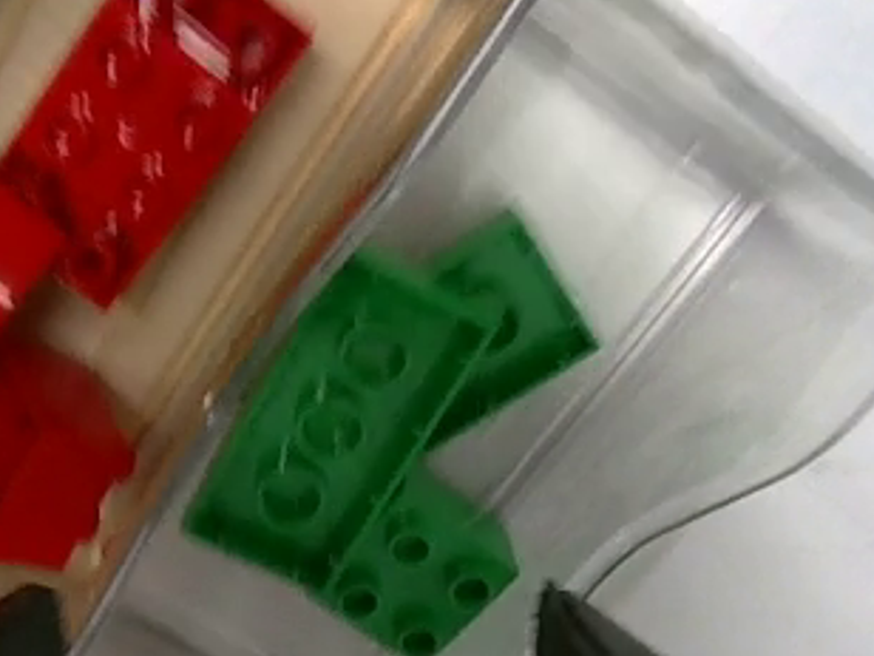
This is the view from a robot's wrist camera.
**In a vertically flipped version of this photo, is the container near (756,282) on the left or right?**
right

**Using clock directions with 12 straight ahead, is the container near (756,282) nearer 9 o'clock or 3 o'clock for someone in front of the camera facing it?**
9 o'clock

